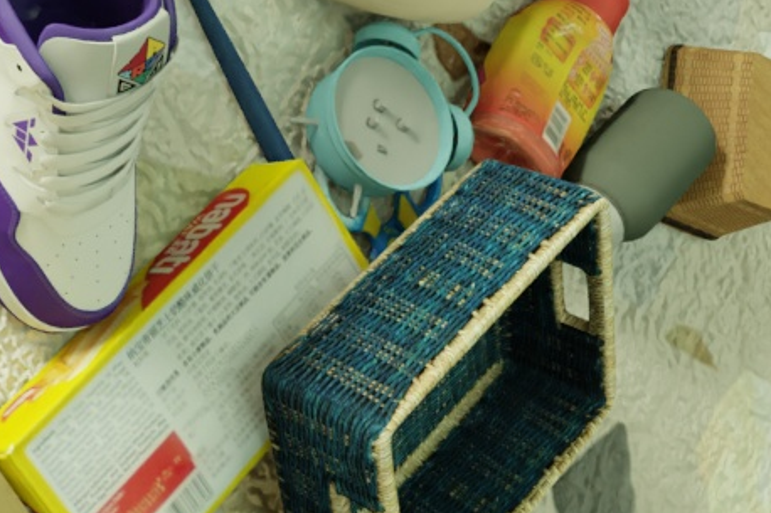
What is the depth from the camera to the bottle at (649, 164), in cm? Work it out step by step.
Edges: (605, 198), (698, 106)
Physical size across the view: about 7.4 cm
Size in the image = sqrt((698 - 605)^2 + (198 - 106)^2) = 131 px
Focal length: about 1540 px
Depth = focal length * physical size / size in the image = 1540 * 7.4 / 131 = 87.0 cm
